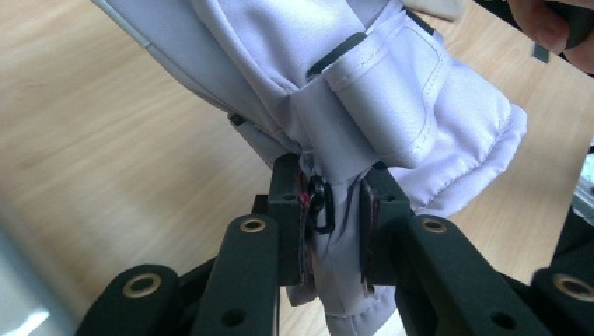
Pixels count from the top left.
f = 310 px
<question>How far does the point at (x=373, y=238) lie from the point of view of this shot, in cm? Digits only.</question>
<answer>8.0</answer>
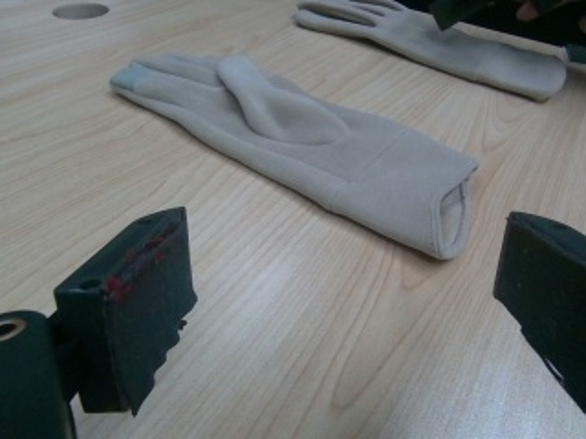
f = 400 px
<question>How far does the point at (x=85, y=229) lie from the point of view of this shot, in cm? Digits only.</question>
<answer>18.1</answer>
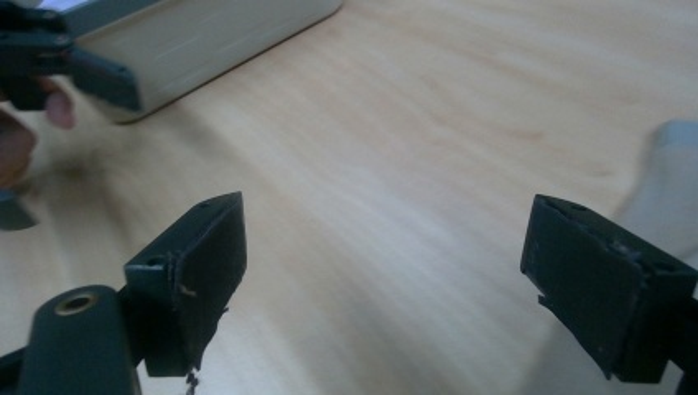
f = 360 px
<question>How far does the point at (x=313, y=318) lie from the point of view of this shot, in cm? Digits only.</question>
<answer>17.2</answer>
